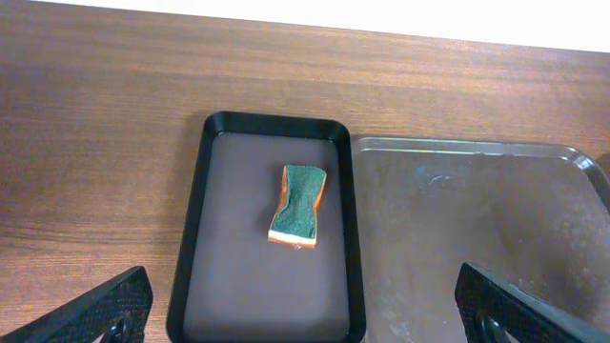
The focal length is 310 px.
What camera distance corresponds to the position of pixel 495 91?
0.559m

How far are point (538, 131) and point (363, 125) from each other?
31.4 centimetres

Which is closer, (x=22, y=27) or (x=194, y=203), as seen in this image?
(x=194, y=203)

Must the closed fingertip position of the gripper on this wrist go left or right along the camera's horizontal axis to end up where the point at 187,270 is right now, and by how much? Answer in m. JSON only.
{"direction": "left", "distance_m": 0.127}

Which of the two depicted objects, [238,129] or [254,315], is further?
[238,129]

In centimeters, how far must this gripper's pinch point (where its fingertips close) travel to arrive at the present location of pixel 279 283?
26.6

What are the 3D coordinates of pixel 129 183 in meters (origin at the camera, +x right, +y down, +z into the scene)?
(-0.218, 0.014, 0.377)

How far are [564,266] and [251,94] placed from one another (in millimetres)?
493

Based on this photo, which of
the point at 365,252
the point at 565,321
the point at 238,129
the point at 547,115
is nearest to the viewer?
the point at 565,321

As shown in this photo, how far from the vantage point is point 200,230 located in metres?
0.360

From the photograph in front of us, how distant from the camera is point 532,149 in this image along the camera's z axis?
0.491 m

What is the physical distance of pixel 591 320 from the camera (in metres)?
0.371

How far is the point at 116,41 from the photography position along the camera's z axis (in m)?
0.490

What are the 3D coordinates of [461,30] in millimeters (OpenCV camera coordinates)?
(306, -281, 605)

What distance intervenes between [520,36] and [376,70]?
13.52 inches

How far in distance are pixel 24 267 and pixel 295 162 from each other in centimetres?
31.8

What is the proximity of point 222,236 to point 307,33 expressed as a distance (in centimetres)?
39.9

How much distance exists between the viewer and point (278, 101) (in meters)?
0.475

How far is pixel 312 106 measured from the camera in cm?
47.9

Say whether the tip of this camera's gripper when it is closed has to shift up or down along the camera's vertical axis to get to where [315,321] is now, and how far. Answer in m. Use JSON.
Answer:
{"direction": "down", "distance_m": 0.126}

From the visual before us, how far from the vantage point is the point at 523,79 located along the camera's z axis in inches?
23.19

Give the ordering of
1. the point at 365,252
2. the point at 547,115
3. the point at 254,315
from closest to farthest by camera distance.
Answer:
the point at 254,315, the point at 365,252, the point at 547,115

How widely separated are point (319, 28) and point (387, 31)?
13.5cm

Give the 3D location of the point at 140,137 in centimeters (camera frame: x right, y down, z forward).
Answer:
(-22.2, -4.6, 41.1)

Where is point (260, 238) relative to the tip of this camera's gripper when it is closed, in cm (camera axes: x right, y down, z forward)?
(-5.3, 4.5, 27.0)

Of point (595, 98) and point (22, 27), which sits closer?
point (22, 27)

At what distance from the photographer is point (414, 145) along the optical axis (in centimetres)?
46.3
